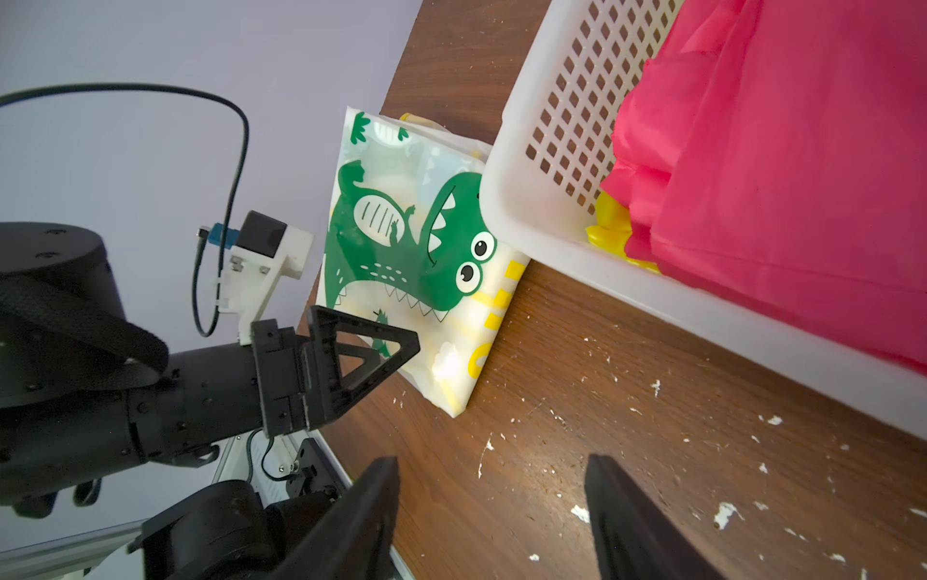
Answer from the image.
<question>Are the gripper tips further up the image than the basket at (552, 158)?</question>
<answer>no</answer>
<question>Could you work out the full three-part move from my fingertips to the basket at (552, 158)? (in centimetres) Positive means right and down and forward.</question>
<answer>[4.5, -6.6, 16.0]</answer>
